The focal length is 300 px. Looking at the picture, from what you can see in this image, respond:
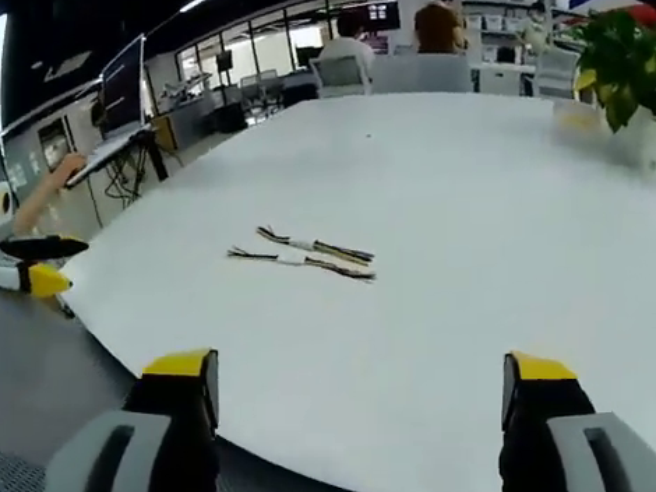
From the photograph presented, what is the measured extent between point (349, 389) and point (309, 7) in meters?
6.17

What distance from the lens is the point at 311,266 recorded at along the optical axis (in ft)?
0.99

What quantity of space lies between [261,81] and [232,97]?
0.60 metres

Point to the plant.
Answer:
(644,83)

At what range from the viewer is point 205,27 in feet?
14.52

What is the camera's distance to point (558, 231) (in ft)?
0.84

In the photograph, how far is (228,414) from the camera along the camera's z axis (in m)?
0.18

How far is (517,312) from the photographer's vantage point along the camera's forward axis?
20.0cm

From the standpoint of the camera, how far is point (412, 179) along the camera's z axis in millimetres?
413

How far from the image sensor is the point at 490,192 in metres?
0.35

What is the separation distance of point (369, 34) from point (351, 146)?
3032 millimetres

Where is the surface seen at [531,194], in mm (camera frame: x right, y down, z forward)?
(270, -65, 323)

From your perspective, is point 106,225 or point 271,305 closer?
point 271,305

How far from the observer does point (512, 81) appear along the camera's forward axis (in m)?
2.00

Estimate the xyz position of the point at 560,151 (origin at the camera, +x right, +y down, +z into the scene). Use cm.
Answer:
(44.3, -17.6, 41.6)

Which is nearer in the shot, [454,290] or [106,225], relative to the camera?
[454,290]

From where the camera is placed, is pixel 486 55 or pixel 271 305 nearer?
pixel 271 305

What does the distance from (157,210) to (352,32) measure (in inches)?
96.45
